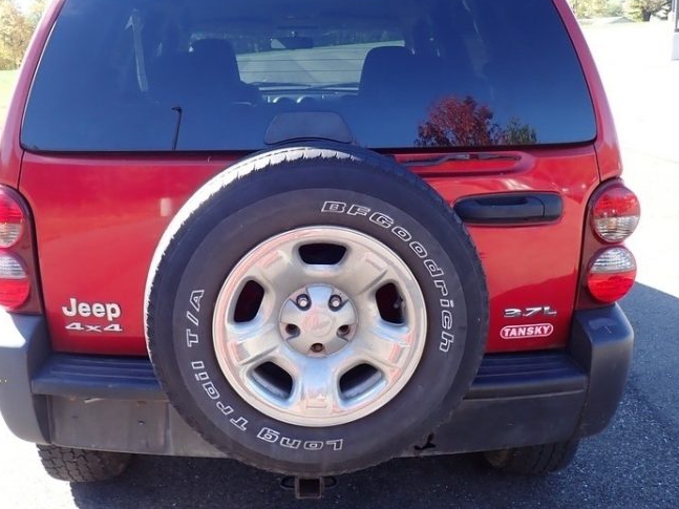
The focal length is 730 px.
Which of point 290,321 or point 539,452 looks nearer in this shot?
point 290,321

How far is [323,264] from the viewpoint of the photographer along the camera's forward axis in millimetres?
2082

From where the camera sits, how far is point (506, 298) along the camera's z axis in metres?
2.43

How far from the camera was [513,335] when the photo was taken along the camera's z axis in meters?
2.49

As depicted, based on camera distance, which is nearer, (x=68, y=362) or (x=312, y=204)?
(x=312, y=204)

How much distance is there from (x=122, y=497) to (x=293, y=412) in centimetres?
120

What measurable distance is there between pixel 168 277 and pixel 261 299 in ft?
1.01

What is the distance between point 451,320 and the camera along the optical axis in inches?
81.8

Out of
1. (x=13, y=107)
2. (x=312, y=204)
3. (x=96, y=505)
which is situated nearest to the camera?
(x=312, y=204)

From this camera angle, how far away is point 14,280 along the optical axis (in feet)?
7.59

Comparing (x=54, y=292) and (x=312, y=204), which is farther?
(x=54, y=292)

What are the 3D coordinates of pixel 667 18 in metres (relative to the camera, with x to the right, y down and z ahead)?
(26.62, -19.21, 60.72)

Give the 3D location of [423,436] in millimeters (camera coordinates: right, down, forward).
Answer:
(245, 534, 2188)

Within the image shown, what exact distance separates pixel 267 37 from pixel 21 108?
939mm

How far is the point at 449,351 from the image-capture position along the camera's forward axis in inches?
82.8

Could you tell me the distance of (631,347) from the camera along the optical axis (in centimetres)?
250

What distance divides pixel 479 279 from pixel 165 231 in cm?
93

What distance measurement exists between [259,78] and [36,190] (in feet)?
4.18

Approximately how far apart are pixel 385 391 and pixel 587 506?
1243 mm

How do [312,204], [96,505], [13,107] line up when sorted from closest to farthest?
[312,204]
[13,107]
[96,505]

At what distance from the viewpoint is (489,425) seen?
242cm

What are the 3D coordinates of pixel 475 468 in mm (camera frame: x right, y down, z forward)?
(568, 896, 3130)

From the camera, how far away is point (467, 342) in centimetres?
211
